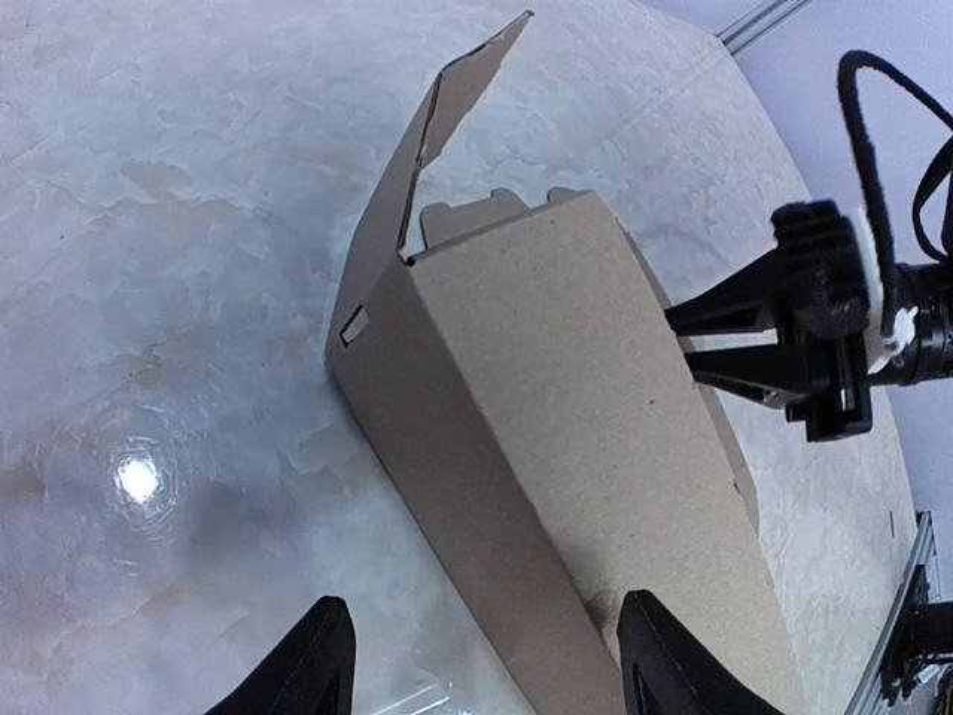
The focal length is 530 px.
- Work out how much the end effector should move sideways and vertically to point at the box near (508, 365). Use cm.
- right: 0.5 cm, up: 4.1 cm
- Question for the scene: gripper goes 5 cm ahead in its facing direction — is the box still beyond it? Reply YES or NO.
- NO
